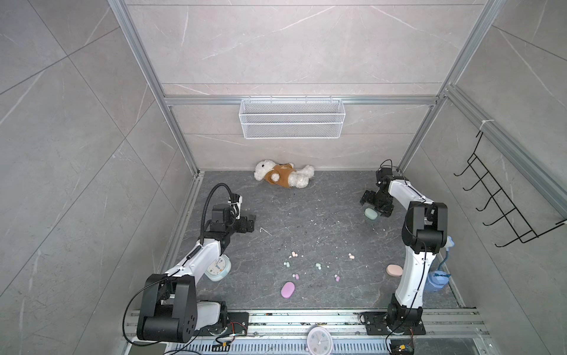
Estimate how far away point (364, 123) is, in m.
1.045
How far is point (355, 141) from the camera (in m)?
1.120
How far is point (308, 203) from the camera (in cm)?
108.4
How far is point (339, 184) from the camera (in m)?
1.173
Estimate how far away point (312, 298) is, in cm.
80.6
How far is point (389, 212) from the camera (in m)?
0.939
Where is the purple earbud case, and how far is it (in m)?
(288, 289), 0.808 m
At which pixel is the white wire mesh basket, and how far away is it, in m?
(269, 121), 0.958 m
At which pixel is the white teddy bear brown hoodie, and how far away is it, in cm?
(285, 174), 109.2 cm
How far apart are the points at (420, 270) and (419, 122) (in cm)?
75.1
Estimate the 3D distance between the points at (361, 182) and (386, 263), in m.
0.446
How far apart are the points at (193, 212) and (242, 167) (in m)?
0.371
